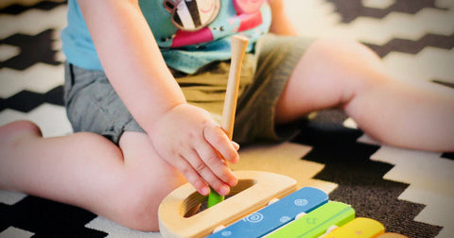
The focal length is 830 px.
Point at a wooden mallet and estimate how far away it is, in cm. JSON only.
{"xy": [230, 97], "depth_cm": 78.6}
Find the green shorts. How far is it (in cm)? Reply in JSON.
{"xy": [199, 93], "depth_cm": 99.1}
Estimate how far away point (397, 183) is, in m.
0.925
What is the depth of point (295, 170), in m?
0.971
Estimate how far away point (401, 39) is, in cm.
132.0
